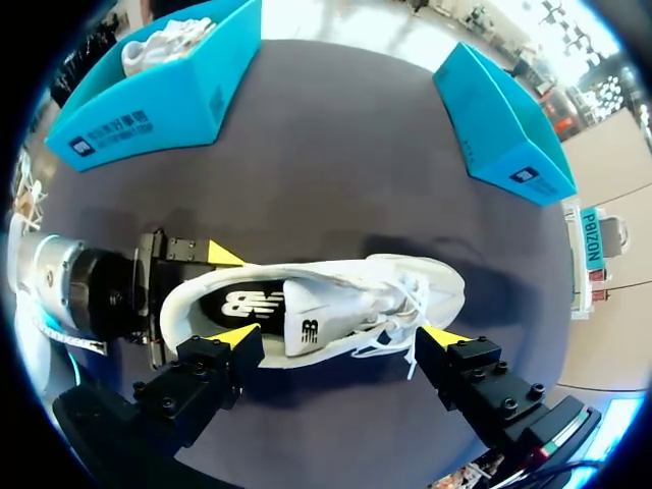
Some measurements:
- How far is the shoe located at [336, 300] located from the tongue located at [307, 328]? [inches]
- Best guess: 1.1 in.
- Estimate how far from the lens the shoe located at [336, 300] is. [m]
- Roughly 0.137 m.
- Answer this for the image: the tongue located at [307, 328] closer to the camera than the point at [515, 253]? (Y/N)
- Y
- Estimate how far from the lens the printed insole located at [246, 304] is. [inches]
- It's roughly 6.7 in from the lens.
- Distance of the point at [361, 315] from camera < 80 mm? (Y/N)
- N
